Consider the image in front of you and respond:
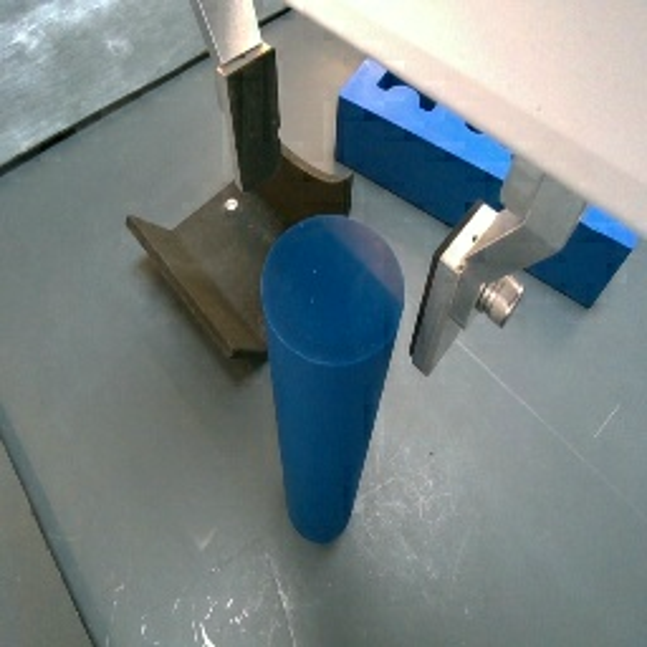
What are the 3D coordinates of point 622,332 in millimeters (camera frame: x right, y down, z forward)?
(222, 5, 283)

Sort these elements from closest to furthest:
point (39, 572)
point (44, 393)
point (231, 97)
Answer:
1. point (231, 97)
2. point (39, 572)
3. point (44, 393)

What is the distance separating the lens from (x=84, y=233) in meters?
0.32

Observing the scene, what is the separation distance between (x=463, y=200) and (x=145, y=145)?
11.32 inches

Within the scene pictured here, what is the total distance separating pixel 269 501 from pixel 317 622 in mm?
55

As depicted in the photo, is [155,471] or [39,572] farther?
[155,471]

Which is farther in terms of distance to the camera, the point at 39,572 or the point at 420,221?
the point at 420,221

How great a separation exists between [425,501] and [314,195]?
16.4cm

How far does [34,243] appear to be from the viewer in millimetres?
314

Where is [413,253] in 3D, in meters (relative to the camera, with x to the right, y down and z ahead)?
(0.077, -0.041, 0.313)

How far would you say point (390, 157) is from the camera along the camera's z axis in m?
0.33

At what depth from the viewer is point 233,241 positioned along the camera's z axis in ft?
1.01

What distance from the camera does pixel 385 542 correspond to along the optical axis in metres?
0.22

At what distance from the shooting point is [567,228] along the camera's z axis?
0.301ft

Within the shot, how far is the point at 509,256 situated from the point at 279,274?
0.07 meters

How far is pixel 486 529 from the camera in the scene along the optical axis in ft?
0.73

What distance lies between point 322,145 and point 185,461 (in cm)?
24.4

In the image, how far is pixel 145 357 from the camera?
0.887ft

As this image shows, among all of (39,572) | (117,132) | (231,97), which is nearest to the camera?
(231,97)

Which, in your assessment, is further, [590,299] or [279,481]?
[590,299]

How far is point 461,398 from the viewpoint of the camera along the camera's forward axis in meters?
0.26

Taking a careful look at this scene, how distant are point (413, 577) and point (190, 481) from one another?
133mm

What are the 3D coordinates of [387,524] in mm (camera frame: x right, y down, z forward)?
(41, 86, 225)
